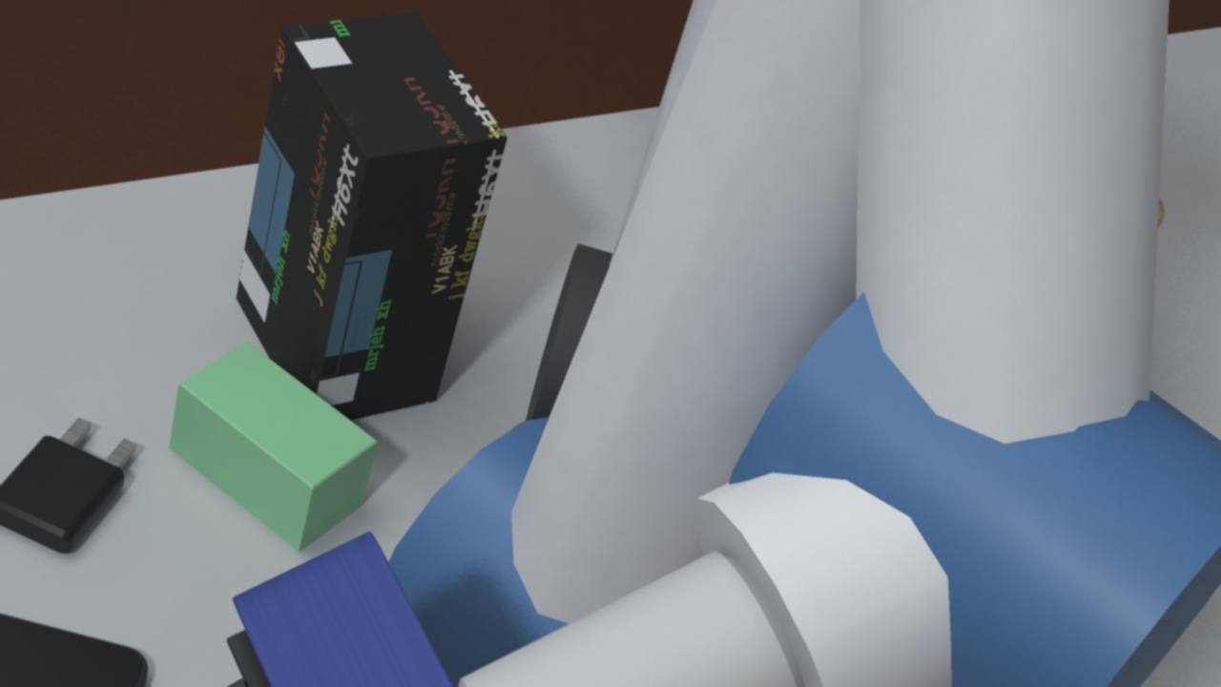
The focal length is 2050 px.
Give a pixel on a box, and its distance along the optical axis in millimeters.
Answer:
[272,445], 854 millimeters

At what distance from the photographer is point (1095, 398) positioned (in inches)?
19.68

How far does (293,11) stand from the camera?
7.754ft

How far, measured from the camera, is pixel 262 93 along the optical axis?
2.243m

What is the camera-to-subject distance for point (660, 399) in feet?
1.942

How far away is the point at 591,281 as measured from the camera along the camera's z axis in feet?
2.652

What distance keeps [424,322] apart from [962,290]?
44.8cm

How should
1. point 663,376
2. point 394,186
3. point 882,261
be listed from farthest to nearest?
point 394,186 > point 663,376 > point 882,261

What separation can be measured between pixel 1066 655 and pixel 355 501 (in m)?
0.460

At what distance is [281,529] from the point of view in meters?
0.870

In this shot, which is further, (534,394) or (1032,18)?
(534,394)

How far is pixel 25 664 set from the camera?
78.8 centimetres

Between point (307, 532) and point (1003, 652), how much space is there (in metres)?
0.434

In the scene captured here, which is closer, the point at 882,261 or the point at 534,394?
the point at 882,261

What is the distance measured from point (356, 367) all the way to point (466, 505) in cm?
25.1

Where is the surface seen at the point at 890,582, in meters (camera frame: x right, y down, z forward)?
(0.068, 0.058, 0.496)

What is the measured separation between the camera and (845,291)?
1.866ft

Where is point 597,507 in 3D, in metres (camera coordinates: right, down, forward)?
(-0.004, 0.050, 0.621)
